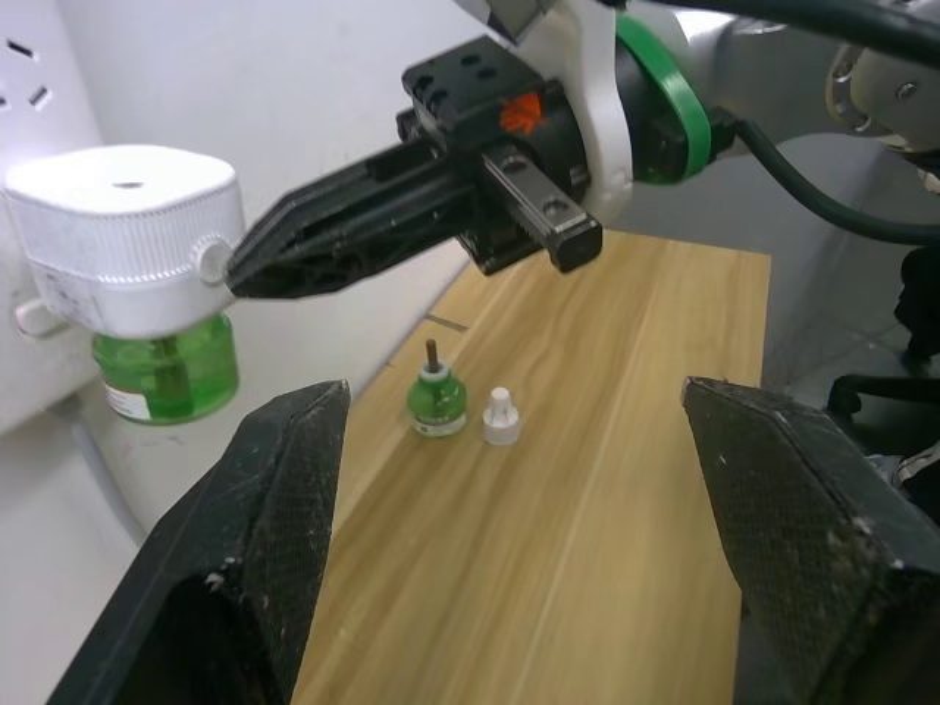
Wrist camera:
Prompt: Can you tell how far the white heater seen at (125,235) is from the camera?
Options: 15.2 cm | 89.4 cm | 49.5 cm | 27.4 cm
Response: 15.2 cm

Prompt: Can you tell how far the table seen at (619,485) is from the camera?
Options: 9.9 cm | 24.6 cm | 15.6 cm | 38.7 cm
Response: 38.7 cm

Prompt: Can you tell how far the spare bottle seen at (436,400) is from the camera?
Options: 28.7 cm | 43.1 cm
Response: 43.1 cm

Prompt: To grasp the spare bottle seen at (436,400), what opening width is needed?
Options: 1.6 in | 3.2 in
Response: 1.6 in

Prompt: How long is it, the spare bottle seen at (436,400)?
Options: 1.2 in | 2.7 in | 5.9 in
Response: 2.7 in

